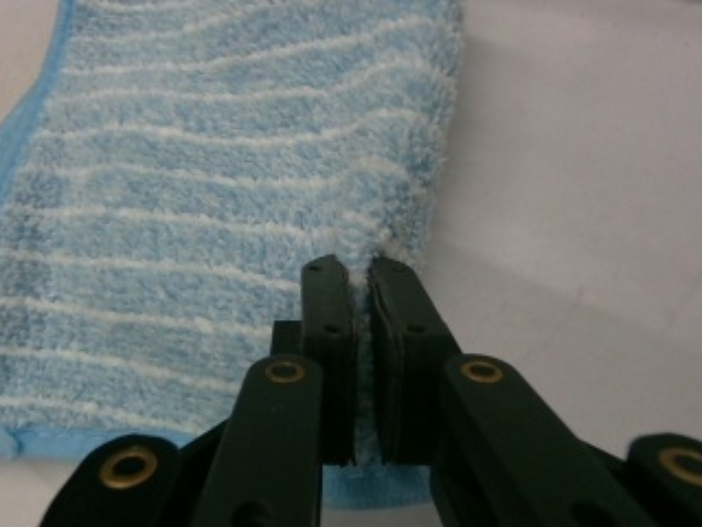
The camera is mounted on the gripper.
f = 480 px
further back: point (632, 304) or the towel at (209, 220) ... The towel at (209, 220).
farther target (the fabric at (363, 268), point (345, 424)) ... The fabric at (363, 268).
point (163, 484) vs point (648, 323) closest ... Point (163, 484).
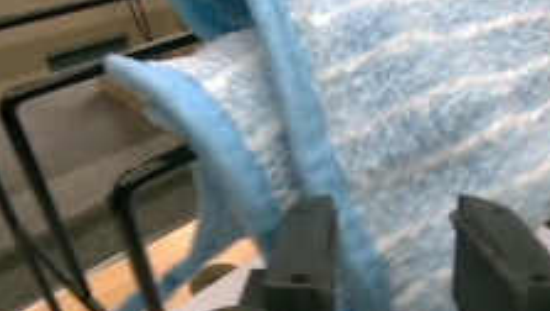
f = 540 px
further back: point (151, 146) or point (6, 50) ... Point (151, 146).
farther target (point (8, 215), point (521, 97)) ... Point (8, 215).
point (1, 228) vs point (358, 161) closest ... Point (358, 161).
